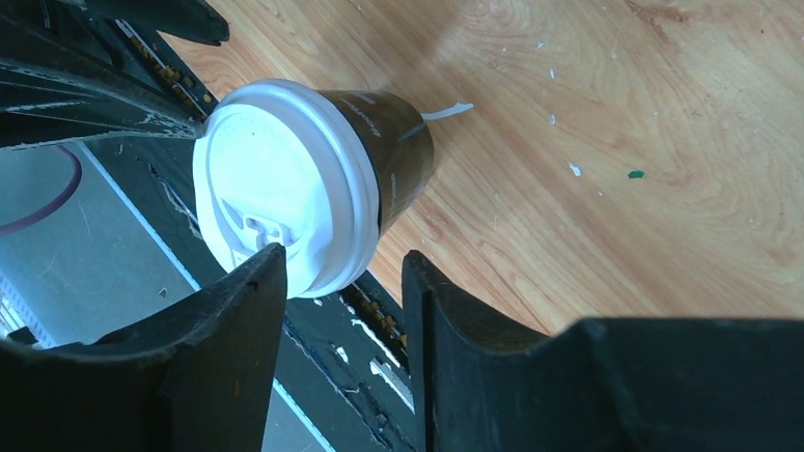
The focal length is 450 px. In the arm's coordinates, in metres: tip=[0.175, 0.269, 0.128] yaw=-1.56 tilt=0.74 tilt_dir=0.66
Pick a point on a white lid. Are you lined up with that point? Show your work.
White lid: at (283, 172)
Going straight down, the gripper lands at: (358, 243)
Gap right in the image ≈ -0.029 m
Gap up in the image ≈ 0.024 m
Image right, in the arm's axes = (cos(yaw), sin(yaw)) = (cos(-1.56), sin(-1.56)) = (0.011, -1.000)
Image up, in the arm's axes = (-sin(yaw), cos(yaw)) = (1.000, 0.011)
Move = gap right · image right + gap up · image up = -0.029 · (0.011, -1.000) + 0.024 · (1.000, 0.011) = (0.024, 0.029) m
New position = tip + move = (0.175, 0.269) + (0.024, 0.029) = (0.199, 0.298) m
Distance to move = √(0.024² + 0.029²) = 0.038 m
Lined up (within 0.02 m)? 0.038 ≥ 0.02, so no
